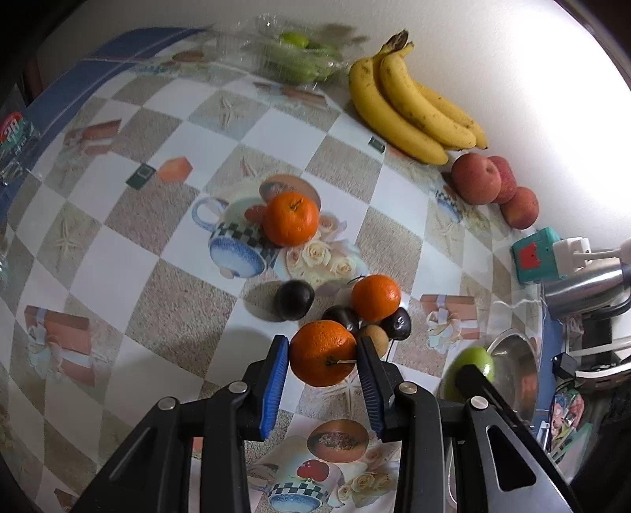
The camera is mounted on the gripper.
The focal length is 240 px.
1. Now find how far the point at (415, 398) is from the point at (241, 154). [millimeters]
About 212 millimeters.
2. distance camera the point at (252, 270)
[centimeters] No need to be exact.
17 centimeters.
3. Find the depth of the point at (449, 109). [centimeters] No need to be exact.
It's about 23 centimeters away.
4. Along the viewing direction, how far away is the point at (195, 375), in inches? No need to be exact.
5 inches from the camera.
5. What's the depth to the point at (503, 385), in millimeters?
Around 237 millimeters.
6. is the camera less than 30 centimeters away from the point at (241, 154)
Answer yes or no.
Yes
